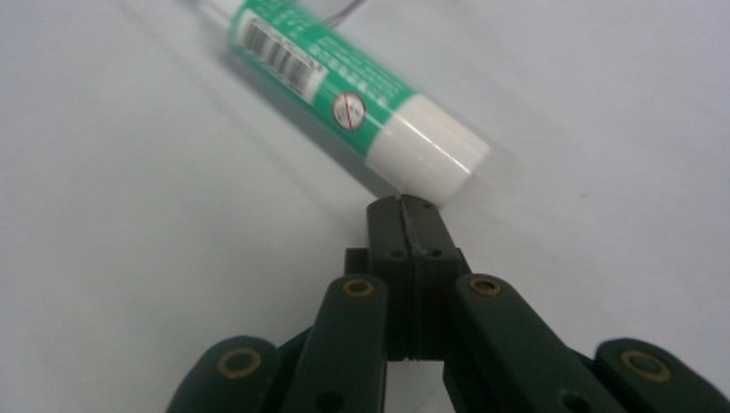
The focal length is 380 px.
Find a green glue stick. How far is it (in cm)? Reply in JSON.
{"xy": [417, 147], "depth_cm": 10.5}
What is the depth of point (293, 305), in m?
0.113
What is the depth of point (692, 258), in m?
0.112
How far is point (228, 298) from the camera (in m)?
0.115
